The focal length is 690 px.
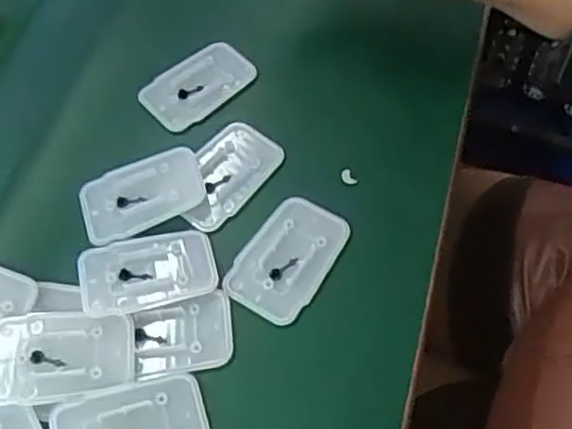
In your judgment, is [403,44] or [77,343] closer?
[77,343]

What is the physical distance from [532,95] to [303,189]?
1.292 ft

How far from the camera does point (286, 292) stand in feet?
1.164

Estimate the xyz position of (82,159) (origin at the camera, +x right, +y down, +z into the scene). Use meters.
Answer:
(-0.118, -0.032, 0.397)

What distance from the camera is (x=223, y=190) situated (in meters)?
0.385

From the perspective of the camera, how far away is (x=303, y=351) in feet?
1.135

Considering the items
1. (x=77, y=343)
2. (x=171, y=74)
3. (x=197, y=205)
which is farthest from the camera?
(x=171, y=74)

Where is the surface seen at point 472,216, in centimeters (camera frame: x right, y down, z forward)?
(14.1, 0.2, 51.9)

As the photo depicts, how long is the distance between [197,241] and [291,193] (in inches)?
2.39

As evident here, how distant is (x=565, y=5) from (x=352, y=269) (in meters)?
0.188

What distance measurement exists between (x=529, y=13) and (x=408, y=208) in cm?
12.9

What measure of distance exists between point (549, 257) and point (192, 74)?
0.269 metres

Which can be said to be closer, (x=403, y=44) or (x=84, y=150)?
(x=84, y=150)

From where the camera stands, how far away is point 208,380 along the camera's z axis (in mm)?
335

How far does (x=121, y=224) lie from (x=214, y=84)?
0.105 m

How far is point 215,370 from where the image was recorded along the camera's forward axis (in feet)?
1.105

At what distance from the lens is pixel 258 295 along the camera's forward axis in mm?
356

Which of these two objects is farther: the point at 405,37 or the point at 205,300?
the point at 405,37

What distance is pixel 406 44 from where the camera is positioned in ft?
1.444

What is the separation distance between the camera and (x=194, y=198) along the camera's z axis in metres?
0.378

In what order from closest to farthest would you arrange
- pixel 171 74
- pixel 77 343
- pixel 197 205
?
pixel 77 343 → pixel 197 205 → pixel 171 74

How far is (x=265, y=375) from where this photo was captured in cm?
33.9

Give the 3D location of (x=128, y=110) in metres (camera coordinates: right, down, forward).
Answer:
(-0.096, -0.064, 0.419)
